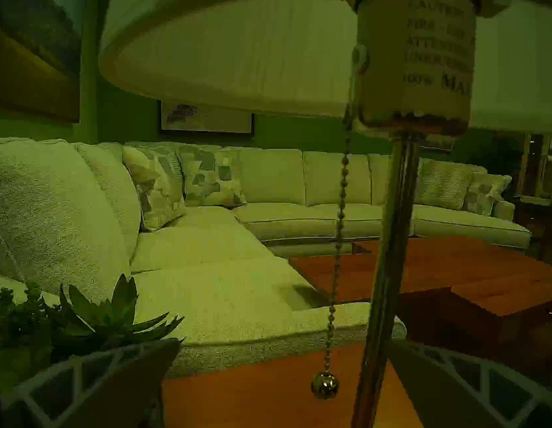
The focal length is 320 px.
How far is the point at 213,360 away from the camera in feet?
1.48

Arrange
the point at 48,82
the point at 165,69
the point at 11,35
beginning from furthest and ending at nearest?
the point at 48,82
the point at 11,35
the point at 165,69

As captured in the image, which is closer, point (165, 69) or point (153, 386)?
point (153, 386)

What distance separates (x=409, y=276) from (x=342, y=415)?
580 mm

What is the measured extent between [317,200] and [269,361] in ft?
7.02

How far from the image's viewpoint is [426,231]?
2.25 metres

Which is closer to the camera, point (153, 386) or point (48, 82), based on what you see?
point (153, 386)

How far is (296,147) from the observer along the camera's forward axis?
2.98m

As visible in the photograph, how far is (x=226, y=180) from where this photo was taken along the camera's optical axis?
2158 mm

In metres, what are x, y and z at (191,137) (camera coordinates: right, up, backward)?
(-0.696, 0.643, -2.682)

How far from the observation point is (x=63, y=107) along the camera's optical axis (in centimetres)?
148.6

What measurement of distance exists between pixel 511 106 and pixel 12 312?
42.0 cm

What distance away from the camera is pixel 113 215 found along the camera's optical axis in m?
0.95

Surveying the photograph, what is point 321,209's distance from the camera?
2401 millimetres

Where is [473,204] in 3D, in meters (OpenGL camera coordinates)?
(1.665, 0.102, -2.594)

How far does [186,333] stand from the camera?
46.6cm

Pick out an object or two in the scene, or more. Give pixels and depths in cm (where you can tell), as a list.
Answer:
- lamp (384, 293): 13.6 cm
- string (338, 248)

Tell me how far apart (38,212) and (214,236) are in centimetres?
100.3
